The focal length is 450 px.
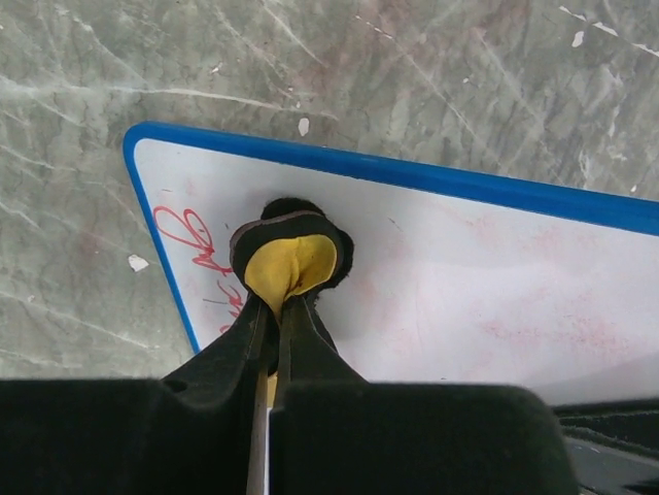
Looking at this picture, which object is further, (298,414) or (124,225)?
(124,225)

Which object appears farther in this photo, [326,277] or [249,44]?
[249,44]

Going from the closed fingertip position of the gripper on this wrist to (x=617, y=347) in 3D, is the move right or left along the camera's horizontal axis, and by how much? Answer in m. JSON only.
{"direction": "right", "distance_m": 0.090}

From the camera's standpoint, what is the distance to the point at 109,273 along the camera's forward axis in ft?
0.71

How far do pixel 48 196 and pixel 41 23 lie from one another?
0.232 ft

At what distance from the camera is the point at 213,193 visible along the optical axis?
165 mm

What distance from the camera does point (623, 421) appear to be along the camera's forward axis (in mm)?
119

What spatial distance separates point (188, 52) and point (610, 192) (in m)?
0.27

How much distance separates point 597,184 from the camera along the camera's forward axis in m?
0.29

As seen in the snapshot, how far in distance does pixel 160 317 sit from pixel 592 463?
7.95 inches

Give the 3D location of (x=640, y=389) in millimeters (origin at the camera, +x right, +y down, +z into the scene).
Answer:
(79, 36, 118)

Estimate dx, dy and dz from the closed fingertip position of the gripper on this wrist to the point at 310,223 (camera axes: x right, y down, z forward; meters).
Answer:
(0.011, -0.025, -0.016)

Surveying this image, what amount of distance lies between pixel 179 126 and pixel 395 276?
107 mm

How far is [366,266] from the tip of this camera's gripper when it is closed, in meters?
0.03

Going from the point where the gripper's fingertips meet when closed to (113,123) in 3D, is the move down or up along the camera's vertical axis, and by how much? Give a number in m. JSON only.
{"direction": "up", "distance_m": 0.070}

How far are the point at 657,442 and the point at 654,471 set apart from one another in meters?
0.01

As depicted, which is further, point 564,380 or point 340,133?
point 340,133

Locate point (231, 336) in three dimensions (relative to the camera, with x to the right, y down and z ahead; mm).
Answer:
(-22, 20, 99)

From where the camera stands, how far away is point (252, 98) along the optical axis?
19.3cm

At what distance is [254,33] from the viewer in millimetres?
179

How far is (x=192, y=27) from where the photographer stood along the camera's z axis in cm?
17.0

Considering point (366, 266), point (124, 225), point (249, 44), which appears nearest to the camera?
point (366, 266)

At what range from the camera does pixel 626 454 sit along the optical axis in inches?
4.52

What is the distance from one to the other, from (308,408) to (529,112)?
249mm

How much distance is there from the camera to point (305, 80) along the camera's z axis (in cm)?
19.6

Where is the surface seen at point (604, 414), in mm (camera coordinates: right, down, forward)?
(73, 44, 124)

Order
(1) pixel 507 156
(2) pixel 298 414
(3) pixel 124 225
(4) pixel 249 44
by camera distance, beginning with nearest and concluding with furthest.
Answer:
(2) pixel 298 414
(4) pixel 249 44
(3) pixel 124 225
(1) pixel 507 156
